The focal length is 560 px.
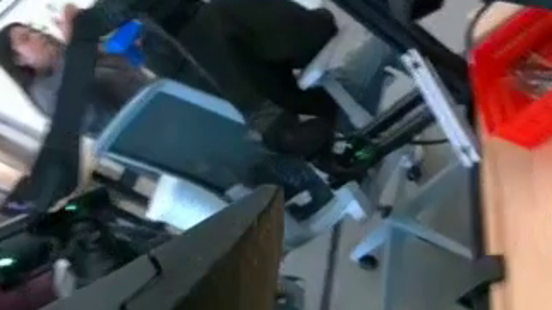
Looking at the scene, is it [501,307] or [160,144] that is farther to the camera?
[160,144]

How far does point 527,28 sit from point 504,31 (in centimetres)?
2.6

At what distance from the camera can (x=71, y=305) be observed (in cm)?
6.8

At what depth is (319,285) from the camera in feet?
7.975

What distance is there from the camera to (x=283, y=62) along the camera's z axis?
1.521 meters

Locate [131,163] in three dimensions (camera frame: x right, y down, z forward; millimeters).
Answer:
(-392, 20, 1633)

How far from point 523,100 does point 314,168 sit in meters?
0.355

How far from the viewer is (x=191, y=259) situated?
0.077m

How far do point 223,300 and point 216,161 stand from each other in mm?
1534

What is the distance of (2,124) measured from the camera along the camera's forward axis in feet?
16.186

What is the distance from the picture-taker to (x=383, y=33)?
0.630 m

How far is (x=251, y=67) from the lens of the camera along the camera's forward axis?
4.988 ft

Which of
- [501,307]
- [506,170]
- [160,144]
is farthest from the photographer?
[160,144]

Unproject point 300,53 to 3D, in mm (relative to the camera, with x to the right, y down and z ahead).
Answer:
(71, -275, 1499)

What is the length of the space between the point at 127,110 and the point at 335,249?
51.28 inches

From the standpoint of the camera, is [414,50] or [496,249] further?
[414,50]

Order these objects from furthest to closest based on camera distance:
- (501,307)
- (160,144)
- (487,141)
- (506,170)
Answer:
(160,144)
(487,141)
(506,170)
(501,307)

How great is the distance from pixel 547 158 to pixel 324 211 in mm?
1074

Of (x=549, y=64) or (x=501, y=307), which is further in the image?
(x=549, y=64)

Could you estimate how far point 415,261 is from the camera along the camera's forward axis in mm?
1930

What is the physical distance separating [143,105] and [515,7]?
103.5 centimetres

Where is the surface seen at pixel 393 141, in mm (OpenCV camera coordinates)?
(166, -19, 766)

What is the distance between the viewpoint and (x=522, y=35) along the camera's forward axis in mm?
575
